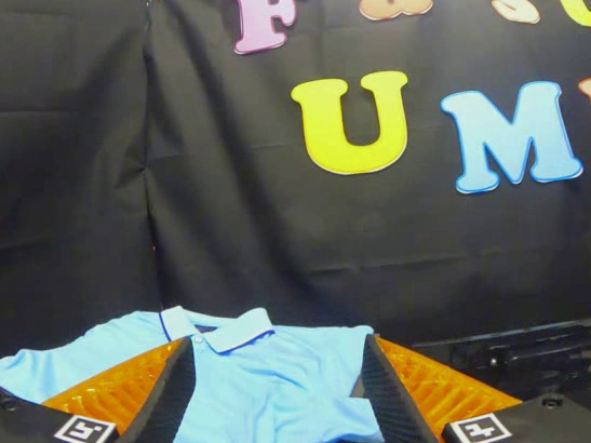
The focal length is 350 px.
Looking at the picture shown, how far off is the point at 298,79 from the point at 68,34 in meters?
0.74

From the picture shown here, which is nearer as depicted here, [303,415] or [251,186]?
[303,415]

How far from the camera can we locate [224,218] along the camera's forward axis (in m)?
1.01

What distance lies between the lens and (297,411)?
23.5cm

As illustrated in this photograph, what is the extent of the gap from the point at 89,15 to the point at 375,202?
3.674ft

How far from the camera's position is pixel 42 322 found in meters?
0.66

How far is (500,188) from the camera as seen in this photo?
0.80 m

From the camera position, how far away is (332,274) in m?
0.96

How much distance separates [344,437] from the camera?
206mm

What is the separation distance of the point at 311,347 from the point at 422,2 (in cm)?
111.6

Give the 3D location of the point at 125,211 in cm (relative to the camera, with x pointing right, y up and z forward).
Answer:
(-48.1, 2.9, 92.3)

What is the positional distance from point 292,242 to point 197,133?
1.532 ft

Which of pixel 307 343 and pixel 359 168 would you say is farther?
pixel 359 168

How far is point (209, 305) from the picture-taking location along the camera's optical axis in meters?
1.01

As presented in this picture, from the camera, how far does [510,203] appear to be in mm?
795

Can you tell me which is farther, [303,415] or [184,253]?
[184,253]

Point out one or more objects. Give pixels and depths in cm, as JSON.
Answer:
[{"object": "light blue polo shirt", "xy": [262, 388], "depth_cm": 27.6}, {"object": "washing machine", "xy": [537, 356], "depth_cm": 32.0}]

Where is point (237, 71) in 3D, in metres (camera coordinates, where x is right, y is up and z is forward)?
(-0.180, 0.532, 0.999)
